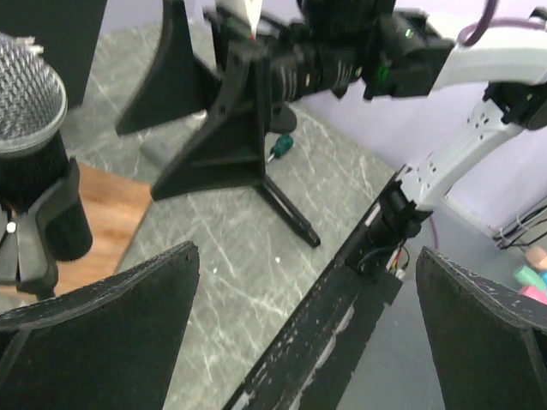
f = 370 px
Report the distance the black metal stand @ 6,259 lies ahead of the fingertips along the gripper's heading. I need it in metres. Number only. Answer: 0.016
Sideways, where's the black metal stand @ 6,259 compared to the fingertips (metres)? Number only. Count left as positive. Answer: 0.157
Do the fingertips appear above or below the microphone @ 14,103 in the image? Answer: below
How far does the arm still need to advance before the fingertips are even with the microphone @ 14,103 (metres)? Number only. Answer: 0.053
